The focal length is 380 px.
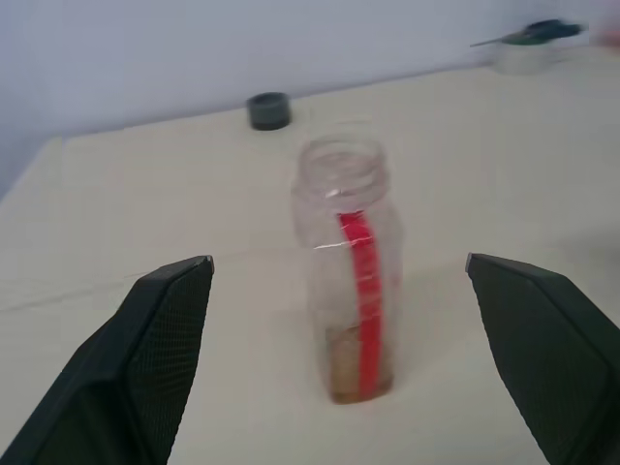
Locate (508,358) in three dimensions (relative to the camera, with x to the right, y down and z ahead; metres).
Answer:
(0.043, 0.028, 0.083)

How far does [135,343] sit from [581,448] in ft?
0.247

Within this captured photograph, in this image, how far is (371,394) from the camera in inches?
9.18

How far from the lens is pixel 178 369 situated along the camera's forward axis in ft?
0.245

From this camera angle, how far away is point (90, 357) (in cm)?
5.9

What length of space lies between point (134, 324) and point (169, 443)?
25mm

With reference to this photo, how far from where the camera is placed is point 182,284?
80 millimetres

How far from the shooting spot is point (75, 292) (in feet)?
1.127

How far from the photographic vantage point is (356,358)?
21.2cm

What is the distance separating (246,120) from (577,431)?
1.959 ft

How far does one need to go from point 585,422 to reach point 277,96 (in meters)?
0.575

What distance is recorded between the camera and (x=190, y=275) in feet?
0.278

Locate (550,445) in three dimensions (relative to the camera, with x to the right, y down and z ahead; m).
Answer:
(0.044, 0.039, 0.069)

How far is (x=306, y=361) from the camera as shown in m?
0.259

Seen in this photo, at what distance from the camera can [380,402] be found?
233 millimetres

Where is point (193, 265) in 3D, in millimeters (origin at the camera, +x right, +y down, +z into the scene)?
(-27, 8, 89)
